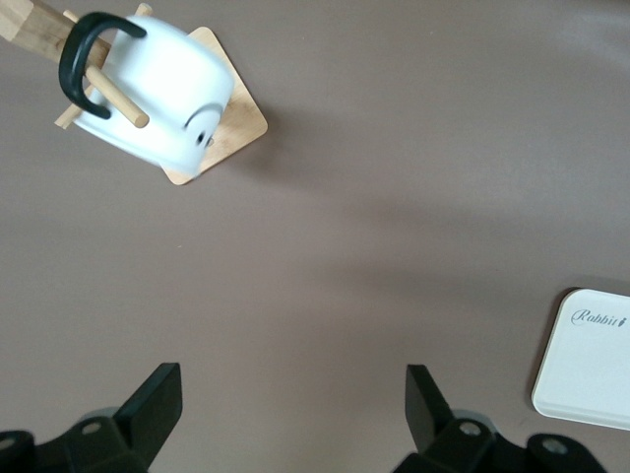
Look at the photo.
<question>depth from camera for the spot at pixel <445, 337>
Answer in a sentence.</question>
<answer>The camera is 60.3 cm from the spot at pixel <445, 337>.</answer>
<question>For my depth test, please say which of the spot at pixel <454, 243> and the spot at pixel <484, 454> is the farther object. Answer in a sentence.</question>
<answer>The spot at pixel <454, 243> is the more distant one.</answer>
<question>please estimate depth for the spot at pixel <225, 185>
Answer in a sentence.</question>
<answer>I'd estimate 55.7 cm.</answer>
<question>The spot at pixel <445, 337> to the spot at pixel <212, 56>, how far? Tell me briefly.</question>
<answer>approx 51.9 cm</answer>
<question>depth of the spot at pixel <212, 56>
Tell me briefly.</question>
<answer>26.8 cm or so.</answer>
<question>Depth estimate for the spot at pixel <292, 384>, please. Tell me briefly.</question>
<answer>Looks like 61.4 cm.</answer>
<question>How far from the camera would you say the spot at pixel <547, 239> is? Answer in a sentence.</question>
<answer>Its depth is about 57.8 cm.</answer>
